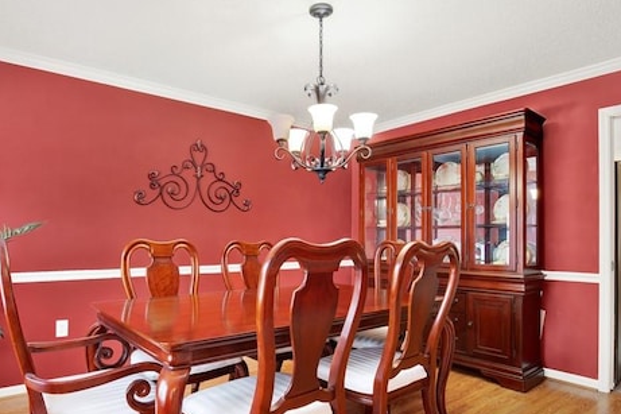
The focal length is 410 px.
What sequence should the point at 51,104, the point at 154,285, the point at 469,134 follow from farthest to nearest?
the point at 469,134 → the point at 51,104 → the point at 154,285

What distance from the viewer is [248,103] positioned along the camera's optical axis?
12.3 feet

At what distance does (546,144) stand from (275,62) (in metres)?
2.18

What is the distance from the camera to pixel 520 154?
309cm

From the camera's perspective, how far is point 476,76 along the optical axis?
3278 mm

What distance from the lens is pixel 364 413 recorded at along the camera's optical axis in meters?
2.43

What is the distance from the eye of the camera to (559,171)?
3281mm

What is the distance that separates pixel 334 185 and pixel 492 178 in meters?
1.75

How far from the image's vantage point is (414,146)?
367 cm

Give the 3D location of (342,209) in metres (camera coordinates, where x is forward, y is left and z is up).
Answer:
(4.71, -0.35, -0.04)

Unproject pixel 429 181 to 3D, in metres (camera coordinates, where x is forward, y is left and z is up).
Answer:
(3.58, -0.99, 0.21)

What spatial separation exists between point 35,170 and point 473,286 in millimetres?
3287

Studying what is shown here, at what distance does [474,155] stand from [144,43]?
98.9 inches

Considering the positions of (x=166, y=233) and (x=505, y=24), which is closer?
(x=505, y=24)

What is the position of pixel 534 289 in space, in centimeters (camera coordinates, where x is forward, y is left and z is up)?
(311, -163, -61)

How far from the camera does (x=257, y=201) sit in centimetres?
390

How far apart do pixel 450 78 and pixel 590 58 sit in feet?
2.88

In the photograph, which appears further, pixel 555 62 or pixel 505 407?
pixel 555 62

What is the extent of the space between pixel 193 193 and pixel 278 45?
56.7 inches

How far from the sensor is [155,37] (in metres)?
2.52

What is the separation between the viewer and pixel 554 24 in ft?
8.34

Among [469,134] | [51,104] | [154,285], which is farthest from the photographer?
[469,134]

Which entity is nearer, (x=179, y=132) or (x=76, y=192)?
(x=76, y=192)
